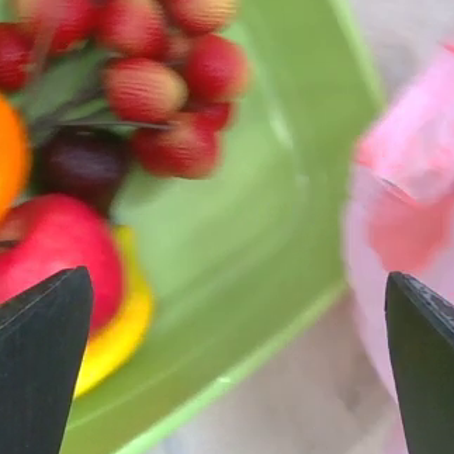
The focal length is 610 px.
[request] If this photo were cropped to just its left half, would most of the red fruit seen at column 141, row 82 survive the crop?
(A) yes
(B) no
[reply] (A) yes
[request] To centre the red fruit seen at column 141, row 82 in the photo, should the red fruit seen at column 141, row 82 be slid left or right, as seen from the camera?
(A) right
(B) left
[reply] (A) right
